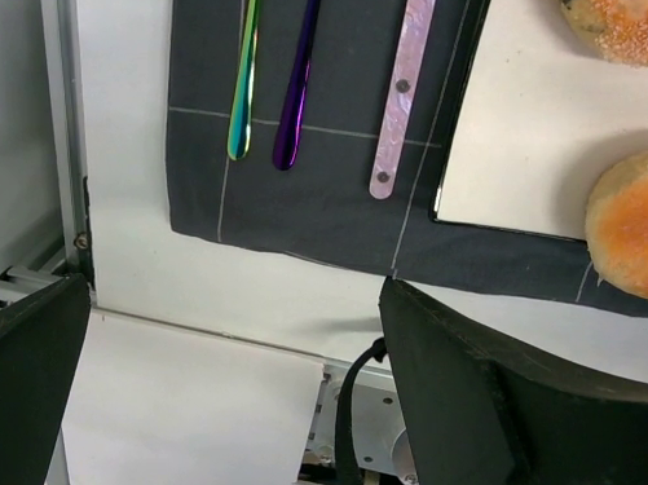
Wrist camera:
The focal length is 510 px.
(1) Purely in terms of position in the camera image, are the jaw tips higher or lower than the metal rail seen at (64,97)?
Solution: lower
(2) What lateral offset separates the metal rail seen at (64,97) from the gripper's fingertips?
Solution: left 11.4 cm
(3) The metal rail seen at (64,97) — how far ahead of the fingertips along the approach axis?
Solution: approx. 18.9 cm
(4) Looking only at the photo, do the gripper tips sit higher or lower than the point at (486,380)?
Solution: higher
